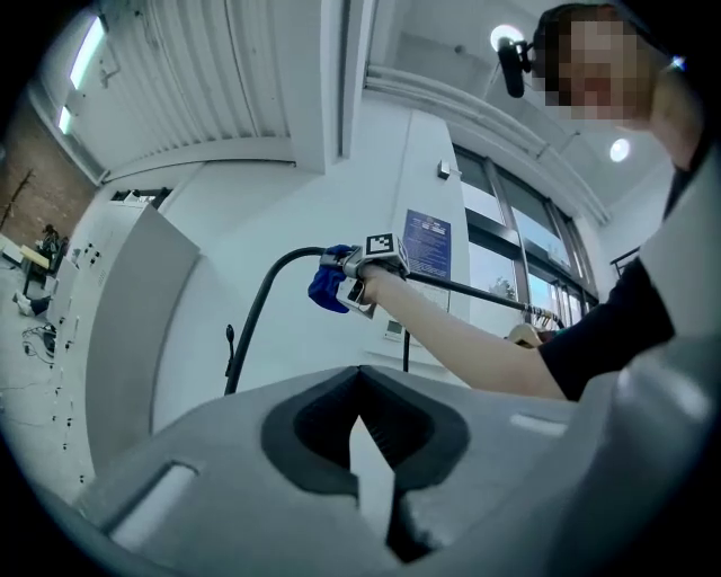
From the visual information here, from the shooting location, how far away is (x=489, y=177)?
198.3cm

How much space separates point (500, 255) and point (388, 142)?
1573mm

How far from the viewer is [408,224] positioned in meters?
0.953

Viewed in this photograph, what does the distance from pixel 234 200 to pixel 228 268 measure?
1.765 ft

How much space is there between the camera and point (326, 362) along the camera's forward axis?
2.301ft

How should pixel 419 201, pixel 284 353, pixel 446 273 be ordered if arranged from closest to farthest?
1. pixel 284 353
2. pixel 446 273
3. pixel 419 201

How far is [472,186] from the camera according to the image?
1893 mm

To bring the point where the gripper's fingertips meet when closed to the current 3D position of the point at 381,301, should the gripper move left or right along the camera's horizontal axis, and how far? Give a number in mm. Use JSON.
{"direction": "right", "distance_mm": 28}

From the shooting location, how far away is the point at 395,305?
0.284 meters

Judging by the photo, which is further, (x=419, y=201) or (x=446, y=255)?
(x=419, y=201)

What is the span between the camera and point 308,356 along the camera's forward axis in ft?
2.299

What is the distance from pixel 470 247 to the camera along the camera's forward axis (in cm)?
144.1

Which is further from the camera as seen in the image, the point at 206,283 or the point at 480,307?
the point at 480,307

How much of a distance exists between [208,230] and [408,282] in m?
1.259

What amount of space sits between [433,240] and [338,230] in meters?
0.548

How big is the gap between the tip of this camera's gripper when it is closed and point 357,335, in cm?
66.1

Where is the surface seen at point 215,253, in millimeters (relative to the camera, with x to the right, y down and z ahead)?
(-850, -194, 807)

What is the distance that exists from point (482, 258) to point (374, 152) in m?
1.367

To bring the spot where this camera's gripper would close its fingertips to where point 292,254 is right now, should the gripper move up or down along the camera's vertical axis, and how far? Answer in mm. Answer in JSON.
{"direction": "up", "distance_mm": 135}

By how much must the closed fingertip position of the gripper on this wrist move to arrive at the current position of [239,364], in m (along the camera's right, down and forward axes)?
(-0.278, 0.121, 0.201)

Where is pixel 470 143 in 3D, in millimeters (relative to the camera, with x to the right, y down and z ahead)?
(1789, -2342, 2013)

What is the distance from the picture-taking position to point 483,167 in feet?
6.964

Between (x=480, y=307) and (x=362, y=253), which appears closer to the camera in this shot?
(x=362, y=253)

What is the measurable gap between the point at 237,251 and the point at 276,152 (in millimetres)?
866

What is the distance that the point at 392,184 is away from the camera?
3.533ft

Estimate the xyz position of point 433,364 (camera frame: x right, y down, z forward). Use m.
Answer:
(0.337, 0.369, 0.723)

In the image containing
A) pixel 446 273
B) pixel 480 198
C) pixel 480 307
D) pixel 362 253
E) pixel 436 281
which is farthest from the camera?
pixel 480 198
